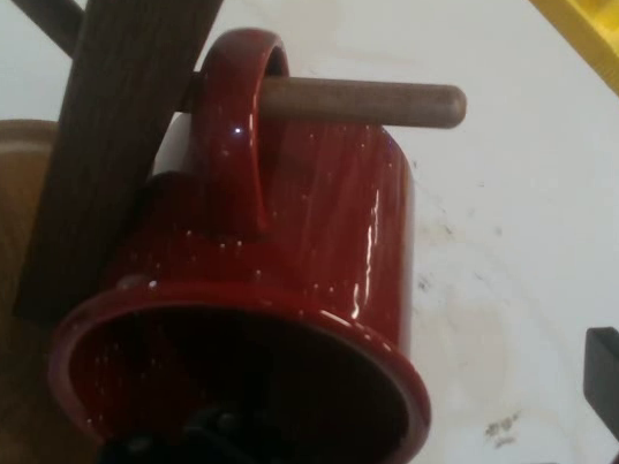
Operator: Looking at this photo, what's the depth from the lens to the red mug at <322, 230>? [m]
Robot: 0.165 m.
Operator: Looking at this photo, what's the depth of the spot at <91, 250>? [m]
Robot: 0.198 m.
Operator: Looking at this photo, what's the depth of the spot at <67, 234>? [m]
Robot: 0.194 m.
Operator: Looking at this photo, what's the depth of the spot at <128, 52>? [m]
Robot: 0.139 m.
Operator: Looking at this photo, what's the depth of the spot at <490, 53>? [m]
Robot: 0.504 m.
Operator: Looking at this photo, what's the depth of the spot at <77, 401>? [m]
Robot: 0.183 m.
